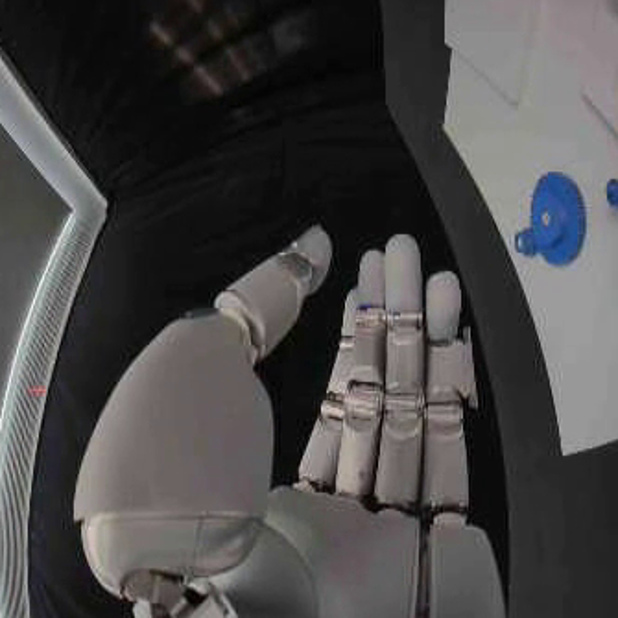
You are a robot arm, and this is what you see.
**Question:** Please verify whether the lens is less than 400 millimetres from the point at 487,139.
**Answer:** Yes

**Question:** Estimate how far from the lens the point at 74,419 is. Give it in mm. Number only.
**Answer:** 809

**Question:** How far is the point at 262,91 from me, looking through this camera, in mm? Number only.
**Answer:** 1099

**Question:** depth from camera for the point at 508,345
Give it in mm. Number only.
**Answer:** 258

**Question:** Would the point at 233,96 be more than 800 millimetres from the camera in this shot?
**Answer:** Yes

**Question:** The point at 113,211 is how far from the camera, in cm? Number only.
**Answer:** 133.6

